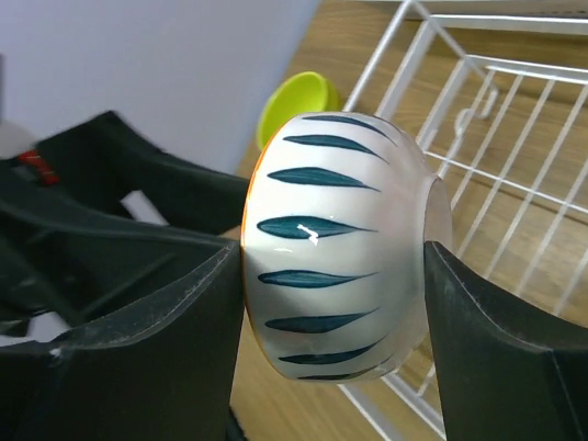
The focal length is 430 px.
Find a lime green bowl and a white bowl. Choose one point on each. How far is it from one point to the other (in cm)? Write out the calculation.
Lime green bowl: pixel (308, 91), depth ≈ 52.8 cm
White bowl: pixel (347, 201), depth ≈ 13.4 cm
Gap in the image plane ≈ 13.9 cm
Depth gap = 52.8 − 13.4 = 39.4 cm
Total distance = √(gap in the image plane² + depth gap²) = √(13.9² + 39.4²) = 41.8 cm
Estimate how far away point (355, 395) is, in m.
0.273
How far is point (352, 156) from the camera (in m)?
0.143
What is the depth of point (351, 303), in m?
0.131
